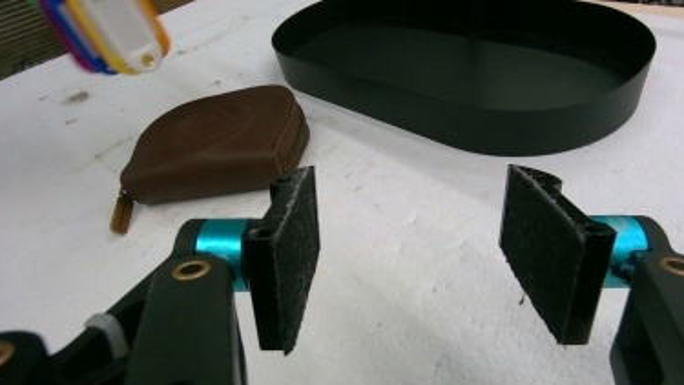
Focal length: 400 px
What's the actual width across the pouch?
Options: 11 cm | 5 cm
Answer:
11 cm
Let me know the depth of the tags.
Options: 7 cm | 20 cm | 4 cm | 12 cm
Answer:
20 cm
